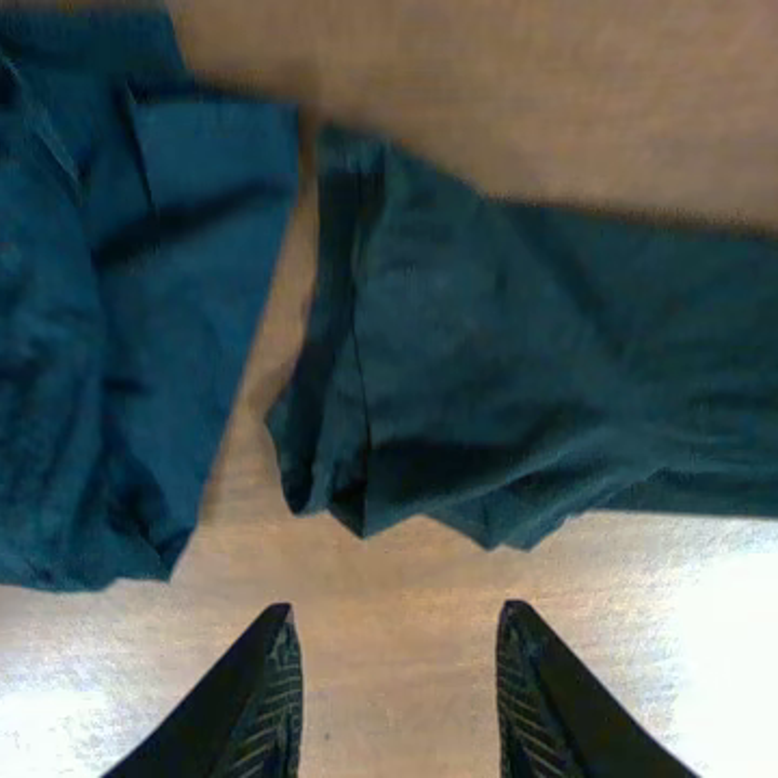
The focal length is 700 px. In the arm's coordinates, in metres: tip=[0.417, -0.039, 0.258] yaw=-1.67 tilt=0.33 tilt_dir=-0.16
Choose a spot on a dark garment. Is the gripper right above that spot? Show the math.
Dark garment: pixel (1, 204)
Where the gripper would land: (391, 393)
Gap right in the image ≈ -0.153 m
Gap up in the image ≈ 0.081 m
Image right, in the arm's axes = (cos(yaw), sin(yaw)) = (cos(-1.67), sin(-1.67)) = (-0.099, -0.995)
Image up, in the arm's axes = (-sin(yaw), cos(yaw)) = (0.995, -0.099)
Move = gap right × image right + gap up × image up = -0.153 × (-0.099, -0.995) + 0.081 × (0.995, -0.099) = (0.096, 0.144) m
New position = tip + move = (0.417, -0.039) + (0.096, 0.144) = (0.513, 0.105) m
Distance to move = √(0.096² + 0.144²) = 0.173 m
Lined up (within 0.02 m)? 0.173 ≥ 0.02, so no
